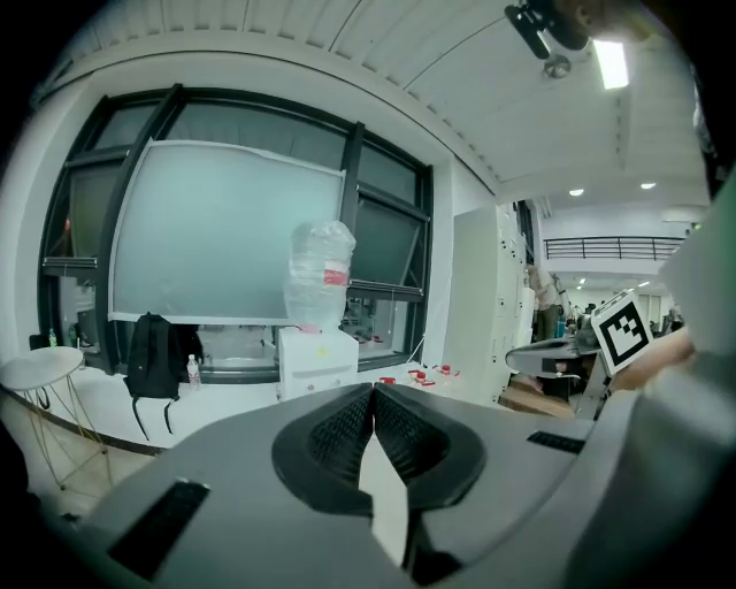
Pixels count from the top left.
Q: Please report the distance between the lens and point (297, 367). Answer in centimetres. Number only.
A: 58.0
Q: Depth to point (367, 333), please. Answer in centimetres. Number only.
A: 157.6
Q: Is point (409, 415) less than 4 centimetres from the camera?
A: no
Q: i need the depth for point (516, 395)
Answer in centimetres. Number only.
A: 140.1
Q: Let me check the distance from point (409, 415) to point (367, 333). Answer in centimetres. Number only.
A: 153.1
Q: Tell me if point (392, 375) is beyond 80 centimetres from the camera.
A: yes
